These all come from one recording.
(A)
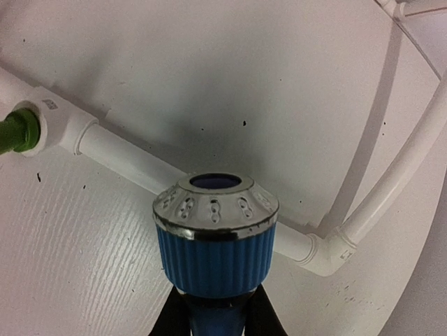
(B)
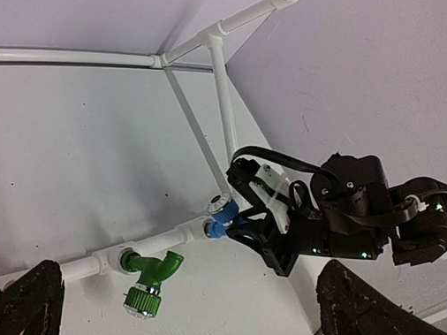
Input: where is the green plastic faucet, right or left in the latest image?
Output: left
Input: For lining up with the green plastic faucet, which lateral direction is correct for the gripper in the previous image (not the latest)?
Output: left
